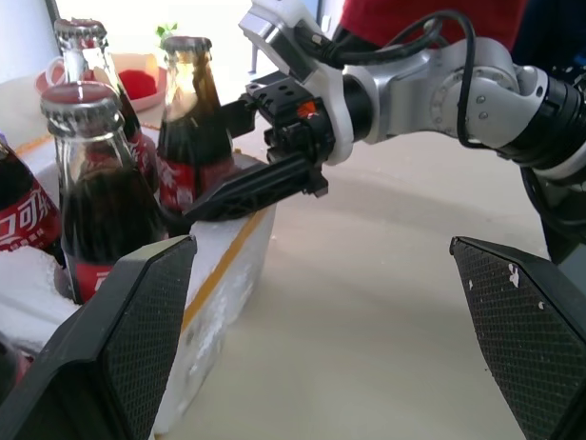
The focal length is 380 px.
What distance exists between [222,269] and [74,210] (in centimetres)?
7.8

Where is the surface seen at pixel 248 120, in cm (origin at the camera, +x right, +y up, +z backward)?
(-3.2, 7.2, -27.2)

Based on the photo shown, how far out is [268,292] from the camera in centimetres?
31.1

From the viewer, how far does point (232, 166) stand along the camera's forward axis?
243 mm

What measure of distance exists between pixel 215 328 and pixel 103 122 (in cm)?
15.0

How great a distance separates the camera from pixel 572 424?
6.2 cm

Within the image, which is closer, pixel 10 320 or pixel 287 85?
pixel 10 320

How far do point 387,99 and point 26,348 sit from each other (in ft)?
0.79

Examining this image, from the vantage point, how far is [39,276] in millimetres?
190

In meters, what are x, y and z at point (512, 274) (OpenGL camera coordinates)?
(0.044, -0.011, -0.075)

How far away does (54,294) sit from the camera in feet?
0.60

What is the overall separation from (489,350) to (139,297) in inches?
2.97

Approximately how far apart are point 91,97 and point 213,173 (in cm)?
9.0

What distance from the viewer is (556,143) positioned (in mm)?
248

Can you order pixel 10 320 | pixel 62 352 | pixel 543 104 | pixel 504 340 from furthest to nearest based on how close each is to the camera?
pixel 543 104 → pixel 10 320 → pixel 504 340 → pixel 62 352

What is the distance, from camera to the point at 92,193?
6.52 inches

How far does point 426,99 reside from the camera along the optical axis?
0.814 feet

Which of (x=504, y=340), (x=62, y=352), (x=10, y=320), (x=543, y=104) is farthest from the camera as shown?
(x=543, y=104)

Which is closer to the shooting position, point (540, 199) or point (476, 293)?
point (476, 293)

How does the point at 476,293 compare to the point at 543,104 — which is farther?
the point at 543,104

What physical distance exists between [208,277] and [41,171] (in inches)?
5.31

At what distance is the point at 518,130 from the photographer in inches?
9.70

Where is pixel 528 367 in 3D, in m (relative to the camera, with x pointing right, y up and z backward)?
(0.044, -0.028, -0.070)
